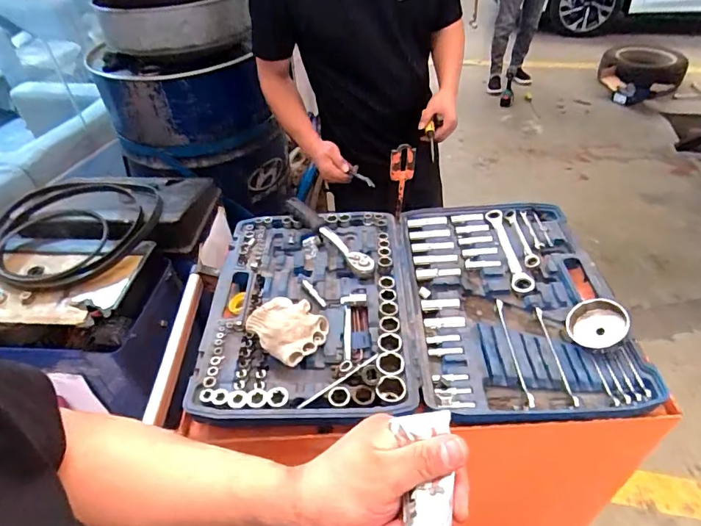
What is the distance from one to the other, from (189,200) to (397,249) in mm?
702

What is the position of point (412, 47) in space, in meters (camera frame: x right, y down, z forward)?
(0.163, -0.567, 1.195)

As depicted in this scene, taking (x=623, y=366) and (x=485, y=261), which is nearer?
(x=623, y=366)

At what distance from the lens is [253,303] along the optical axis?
2.604ft

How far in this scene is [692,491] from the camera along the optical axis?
1419 mm

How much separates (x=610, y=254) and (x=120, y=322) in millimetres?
2143

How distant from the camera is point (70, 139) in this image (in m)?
1.899

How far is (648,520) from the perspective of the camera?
138.5 cm

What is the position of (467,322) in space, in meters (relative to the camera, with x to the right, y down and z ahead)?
(0.192, 0.097, 0.743)

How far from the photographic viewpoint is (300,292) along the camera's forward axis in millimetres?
827

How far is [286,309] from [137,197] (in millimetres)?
683

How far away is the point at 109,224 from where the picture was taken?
113.0cm

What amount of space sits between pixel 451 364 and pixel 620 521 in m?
1.150

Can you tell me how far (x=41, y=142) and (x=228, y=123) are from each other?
1.067 metres

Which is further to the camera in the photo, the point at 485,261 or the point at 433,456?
the point at 485,261

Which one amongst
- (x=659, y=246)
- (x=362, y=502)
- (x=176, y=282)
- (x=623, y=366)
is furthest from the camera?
(x=659, y=246)

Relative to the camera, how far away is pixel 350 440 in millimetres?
348

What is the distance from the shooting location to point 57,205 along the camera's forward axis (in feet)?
3.785

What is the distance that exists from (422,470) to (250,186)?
54.78 inches

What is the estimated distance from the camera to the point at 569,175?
8.496 feet

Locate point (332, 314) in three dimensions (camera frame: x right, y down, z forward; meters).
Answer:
(-0.031, 0.087, 0.777)

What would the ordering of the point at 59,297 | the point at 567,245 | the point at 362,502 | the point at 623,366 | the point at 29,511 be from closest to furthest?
the point at 29,511 → the point at 362,502 → the point at 623,366 → the point at 567,245 → the point at 59,297

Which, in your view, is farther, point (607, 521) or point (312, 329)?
point (607, 521)
